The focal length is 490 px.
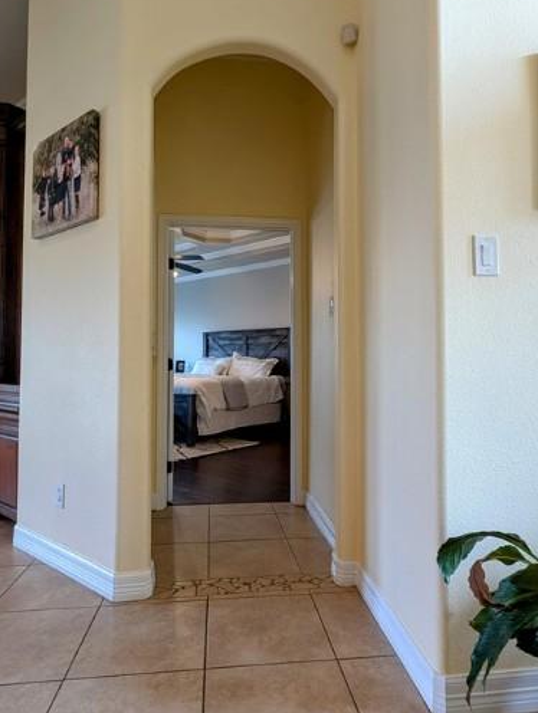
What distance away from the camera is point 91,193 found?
7.28 feet

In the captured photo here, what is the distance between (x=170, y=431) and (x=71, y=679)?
6.44 feet

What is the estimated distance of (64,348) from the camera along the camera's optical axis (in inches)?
95.4

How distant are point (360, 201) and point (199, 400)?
150 inches

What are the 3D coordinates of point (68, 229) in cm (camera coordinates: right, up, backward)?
(-99, 63, -238)

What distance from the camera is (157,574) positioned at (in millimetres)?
2382

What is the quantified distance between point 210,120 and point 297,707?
11.2ft

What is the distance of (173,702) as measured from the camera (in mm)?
1504

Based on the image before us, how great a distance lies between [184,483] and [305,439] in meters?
1.22

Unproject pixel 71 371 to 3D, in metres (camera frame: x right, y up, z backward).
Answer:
(-0.97, -0.07, -2.38)

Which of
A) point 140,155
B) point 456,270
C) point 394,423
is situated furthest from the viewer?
point 140,155

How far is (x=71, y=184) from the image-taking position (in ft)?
7.64

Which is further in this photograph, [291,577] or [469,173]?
[291,577]

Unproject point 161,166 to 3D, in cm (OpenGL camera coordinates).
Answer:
(-75, 133, -337)

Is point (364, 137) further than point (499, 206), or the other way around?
point (364, 137)

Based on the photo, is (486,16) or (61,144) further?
(61,144)

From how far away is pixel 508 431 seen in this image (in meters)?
1.48

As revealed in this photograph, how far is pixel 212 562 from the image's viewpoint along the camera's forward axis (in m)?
2.51

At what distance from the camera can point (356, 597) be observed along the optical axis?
216cm

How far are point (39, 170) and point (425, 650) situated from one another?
2746 millimetres

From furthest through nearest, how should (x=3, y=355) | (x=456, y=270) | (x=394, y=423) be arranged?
(x=3, y=355), (x=394, y=423), (x=456, y=270)

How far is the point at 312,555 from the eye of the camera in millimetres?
2609

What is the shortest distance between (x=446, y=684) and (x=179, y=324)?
8.28 m
